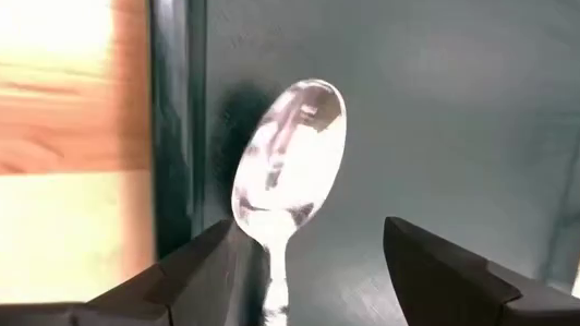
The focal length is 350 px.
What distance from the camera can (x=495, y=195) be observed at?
0.271 meters

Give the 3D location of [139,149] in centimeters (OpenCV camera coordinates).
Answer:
(-4.5, -0.4, 10.4)

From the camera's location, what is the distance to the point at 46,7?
8.4cm

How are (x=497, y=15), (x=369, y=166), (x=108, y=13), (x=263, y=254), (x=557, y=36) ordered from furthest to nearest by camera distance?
(x=557, y=36), (x=497, y=15), (x=369, y=166), (x=263, y=254), (x=108, y=13)

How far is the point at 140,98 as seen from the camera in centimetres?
10.1

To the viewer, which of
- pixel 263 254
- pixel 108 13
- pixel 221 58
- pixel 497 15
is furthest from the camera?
pixel 497 15

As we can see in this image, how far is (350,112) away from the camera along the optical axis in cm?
16.0

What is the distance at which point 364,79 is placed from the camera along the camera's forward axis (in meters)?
0.161

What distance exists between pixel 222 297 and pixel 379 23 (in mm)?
133

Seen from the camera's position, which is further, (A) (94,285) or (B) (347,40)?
(B) (347,40)

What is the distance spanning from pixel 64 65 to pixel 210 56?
0.042m

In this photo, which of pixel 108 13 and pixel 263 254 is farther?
pixel 263 254

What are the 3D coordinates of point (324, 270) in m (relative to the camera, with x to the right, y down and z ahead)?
(0.017, 0.053, 0.174)

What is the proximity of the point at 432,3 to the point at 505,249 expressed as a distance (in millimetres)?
229

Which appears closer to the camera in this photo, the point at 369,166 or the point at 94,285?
the point at 94,285

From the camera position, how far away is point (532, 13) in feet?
0.818

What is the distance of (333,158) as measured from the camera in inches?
5.02

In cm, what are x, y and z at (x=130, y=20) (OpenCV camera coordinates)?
(-4.4, -3.9, 9.6)

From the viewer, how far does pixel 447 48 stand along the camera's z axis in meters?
0.196

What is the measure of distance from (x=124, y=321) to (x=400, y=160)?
0.553 ft

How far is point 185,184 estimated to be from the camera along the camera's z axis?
0.350ft

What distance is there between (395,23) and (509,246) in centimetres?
24.6

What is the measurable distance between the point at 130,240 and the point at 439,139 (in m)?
0.175
